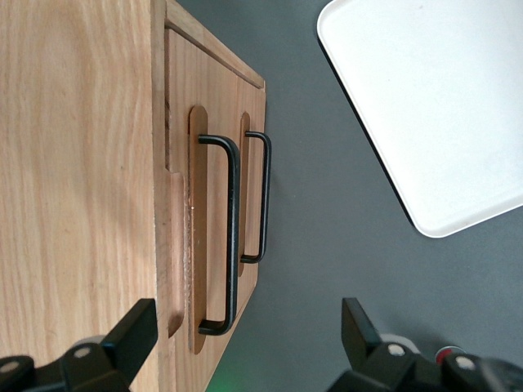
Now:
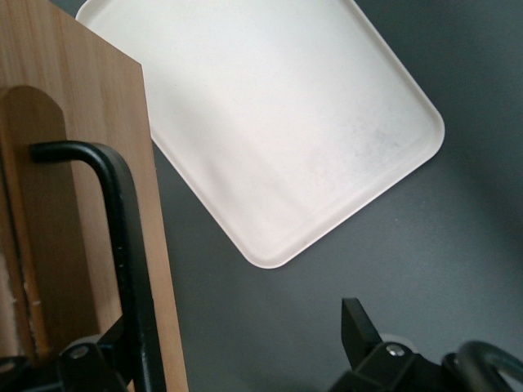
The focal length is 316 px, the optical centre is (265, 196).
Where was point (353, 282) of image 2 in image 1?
[496, 261]
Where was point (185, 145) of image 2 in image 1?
[384, 130]
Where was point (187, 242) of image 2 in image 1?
[365, 206]
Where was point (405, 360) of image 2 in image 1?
on the gripper
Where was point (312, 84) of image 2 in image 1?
[508, 97]
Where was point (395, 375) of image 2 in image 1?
on the gripper
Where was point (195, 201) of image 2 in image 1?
[381, 175]
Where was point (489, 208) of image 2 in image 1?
out of view
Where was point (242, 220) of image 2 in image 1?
[417, 196]
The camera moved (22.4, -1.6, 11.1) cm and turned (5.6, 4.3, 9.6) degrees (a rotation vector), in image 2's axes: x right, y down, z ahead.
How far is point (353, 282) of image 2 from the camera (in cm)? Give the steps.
In image 1: (496, 261)
Lens distortion: small
Corrected for the turn = (496, 261) rotated by (-5.6, -4.3, -9.6) degrees = (475, 253)
Shift in x = 475 − 353 = 122 px
Pixels from centre = 475 − 265 = 210 px
Depth = (focal length × move right − pixels from centre × move ahead) ÷ shift = (316 × 22.4 − 210 × 11.1) ÷ 122 = (7078.4 − 2331) ÷ 122 = 4747.4 ÷ 122 = 38.9 cm
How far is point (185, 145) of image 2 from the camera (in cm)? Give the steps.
In image 1: (384, 130)
Lens distortion: small
Corrected for the turn = (384, 130) rotated by (-5.6, -4.3, -9.6) degrees = (346, 147)
Shift in x = 346 − 185 = 161 px
Pixels from centre = 346 − 265 = 81 px
Depth = (focal length × move right − pixels from centre × move ahead) ÷ shift = (316 × 22.4 − 81 × 11.1) ÷ 161 = (7078.4 − 899.1) ÷ 161 = 6179.3 ÷ 161 = 38.4 cm
